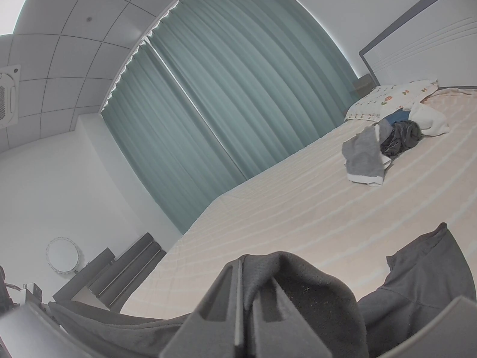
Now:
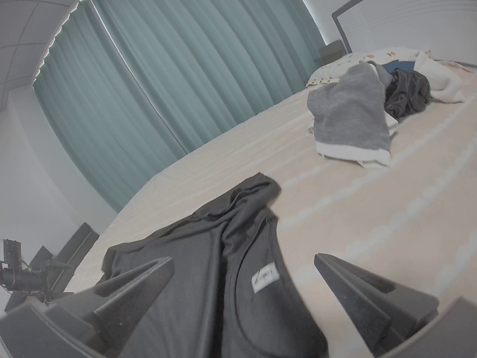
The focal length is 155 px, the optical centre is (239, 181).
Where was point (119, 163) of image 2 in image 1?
[184, 185]
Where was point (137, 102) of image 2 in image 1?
[203, 135]
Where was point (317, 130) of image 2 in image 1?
[347, 167]
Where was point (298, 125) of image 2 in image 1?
[338, 160]
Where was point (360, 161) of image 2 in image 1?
[367, 183]
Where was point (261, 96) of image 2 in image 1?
[306, 128]
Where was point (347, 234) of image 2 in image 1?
[357, 213]
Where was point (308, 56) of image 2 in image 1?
[344, 90]
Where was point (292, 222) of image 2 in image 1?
[335, 212]
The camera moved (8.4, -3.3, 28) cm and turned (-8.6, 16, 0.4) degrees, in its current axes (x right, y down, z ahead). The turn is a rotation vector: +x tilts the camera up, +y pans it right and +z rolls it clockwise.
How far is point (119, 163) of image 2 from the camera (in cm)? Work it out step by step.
Same point in image 1: (184, 185)
Lens distortion: too large to triangulate
Depth by eye ≈ 164.7 cm
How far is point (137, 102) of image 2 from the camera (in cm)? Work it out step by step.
Same point in image 1: (203, 135)
Lens distortion: too large to triangulate
Depth by eye ≈ 129.0 cm
